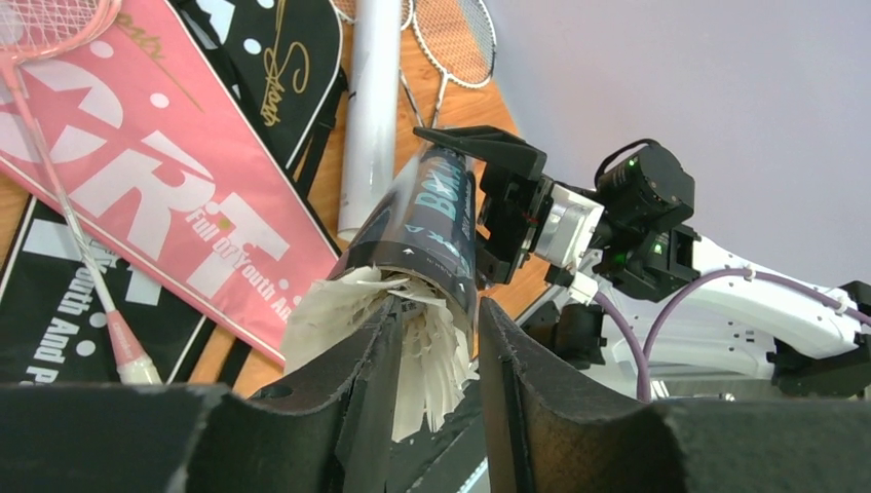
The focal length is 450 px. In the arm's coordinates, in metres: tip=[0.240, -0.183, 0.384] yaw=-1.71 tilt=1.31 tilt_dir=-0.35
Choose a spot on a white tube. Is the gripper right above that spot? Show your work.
White tube: pixel (370, 130)
Going straight down, the gripper lands at: (204, 370)
Error right in the picture ≈ 0.127 m
Error up in the picture ≈ 0.296 m
Picture right, in the arm's axes = (cos(yaw), sin(yaw)) = (cos(-1.71), sin(-1.71)) = (-0.139, -0.990)
Picture up, in the arm's axes = (-sin(yaw), cos(yaw)) = (0.990, -0.139)
Move = error right × picture right + error up × picture up = 0.127 × (-0.139, -0.990) + 0.296 × (0.990, -0.139) = (0.275, -0.167) m
Goal = tip + move = (0.240, -0.183) + (0.275, -0.167) = (0.515, -0.350) m
Distance to move = √(0.275² + (-0.167)²) = 0.322 m
Lined up (within 0.02 m)? 0.322 ≥ 0.02, so no
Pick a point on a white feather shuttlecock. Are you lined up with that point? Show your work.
White feather shuttlecock: pixel (340, 302)
Going straight down, the gripper lands at: (204, 370)
Error right in the picture ≈ -0.021 m (measured in the arm's xy plane; from this camera angle, the point appears right of the landing spot)
Error up in the picture ≈ 0.003 m
Picture right, in the arm's axes = (cos(yaw), sin(yaw)) = (cos(-1.71), sin(-1.71)) = (-0.139, -0.990)
Picture up, in the arm's axes = (-sin(yaw), cos(yaw)) = (0.990, -0.139)
Move = error right × picture right + error up × picture up = -0.021 × (-0.139, -0.990) + 0.003 × (0.990, -0.139) = (0.006, 0.020) m
Goal = tip + move = (0.240, -0.183) + (0.006, 0.020) = (0.246, -0.163) m
Distance to move = √(0.006² + 0.020²) = 0.021 m
Lined up (within 0.02 m)? 0.021 ≥ 0.02, so no
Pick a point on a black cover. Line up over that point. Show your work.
Black cover: pixel (55, 346)
Going straight down, the gripper lands at: (204, 370)
Error right in the picture ≈ -0.115 m
Error up in the picture ≈ 0.011 m
Picture right, in the arm's axes = (cos(yaw), sin(yaw)) = (cos(-1.71), sin(-1.71)) = (-0.139, -0.990)
Picture up, in the arm's axes = (-sin(yaw), cos(yaw)) = (0.990, -0.139)
Move = error right × picture right + error up × picture up = -0.115 × (-0.139, -0.990) + 0.011 × (0.990, -0.139) = (0.027, 0.112) m
Goal = tip + move = (0.240, -0.183) + (0.027, 0.112) = (0.267, -0.071) m
Distance to move = √(0.027² + 0.112²) = 0.115 m
Lined up before moving (within 0.02 m)? 0.115 ≥ 0.02, so no
